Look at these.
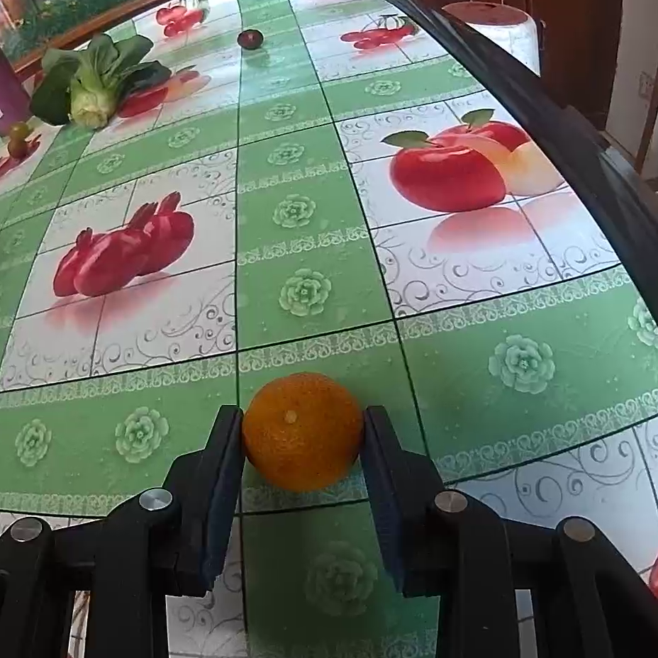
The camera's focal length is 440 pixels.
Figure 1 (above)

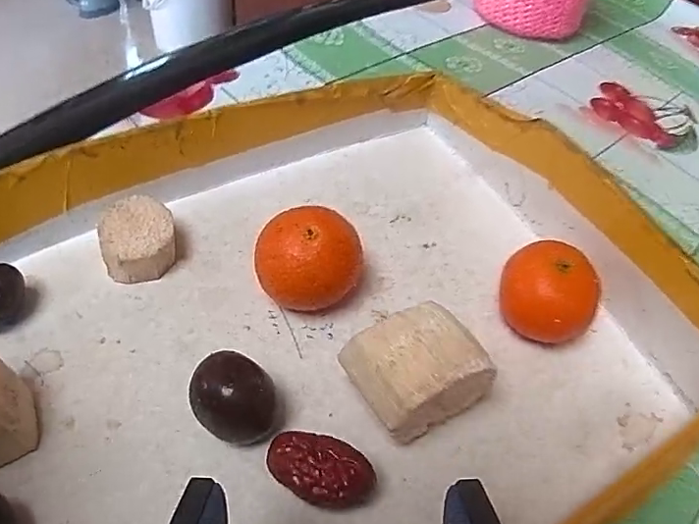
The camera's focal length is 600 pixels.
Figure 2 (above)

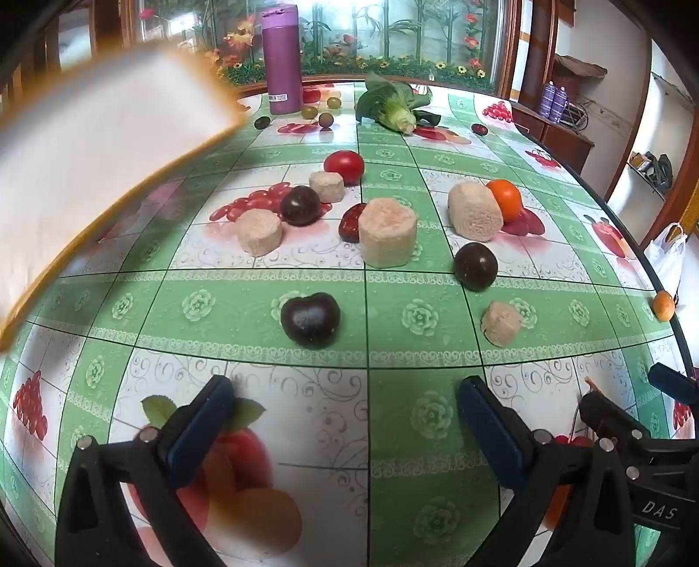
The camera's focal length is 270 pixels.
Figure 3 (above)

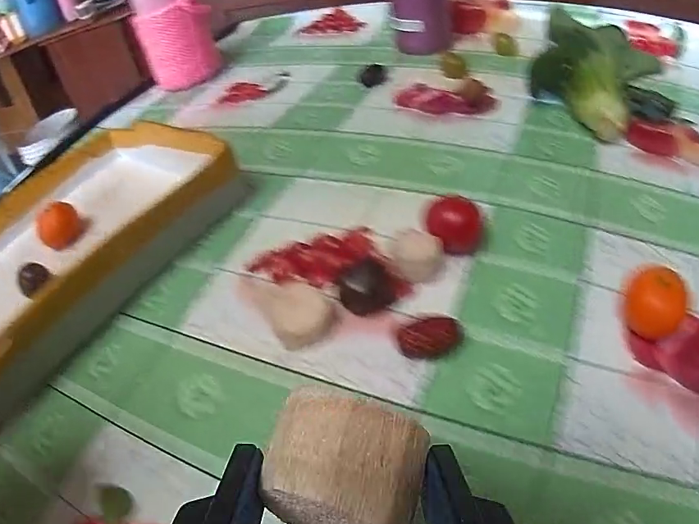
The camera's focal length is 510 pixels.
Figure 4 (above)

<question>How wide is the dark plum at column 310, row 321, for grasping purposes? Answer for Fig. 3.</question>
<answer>3 centimeters</answer>
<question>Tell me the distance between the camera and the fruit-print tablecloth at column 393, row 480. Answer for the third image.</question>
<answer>9 centimeters</answer>
